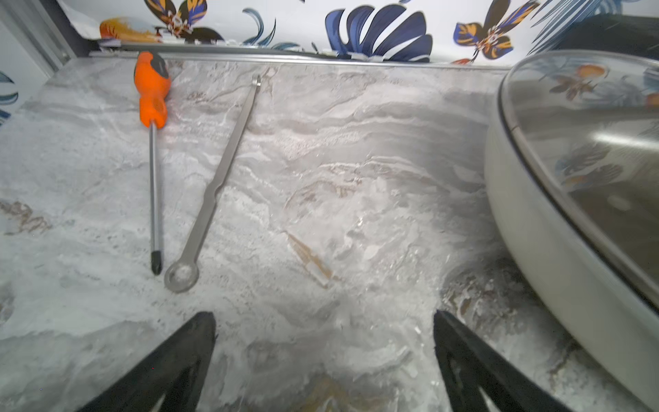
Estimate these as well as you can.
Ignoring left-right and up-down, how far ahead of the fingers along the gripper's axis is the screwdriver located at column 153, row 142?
roughly 14.8 cm
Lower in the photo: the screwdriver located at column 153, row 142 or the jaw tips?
the jaw tips
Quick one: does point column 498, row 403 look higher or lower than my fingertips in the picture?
lower
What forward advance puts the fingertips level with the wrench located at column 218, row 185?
roughly 11.8 cm
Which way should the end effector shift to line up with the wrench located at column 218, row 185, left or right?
left
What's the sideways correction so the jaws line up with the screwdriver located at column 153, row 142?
15.8 cm to the left
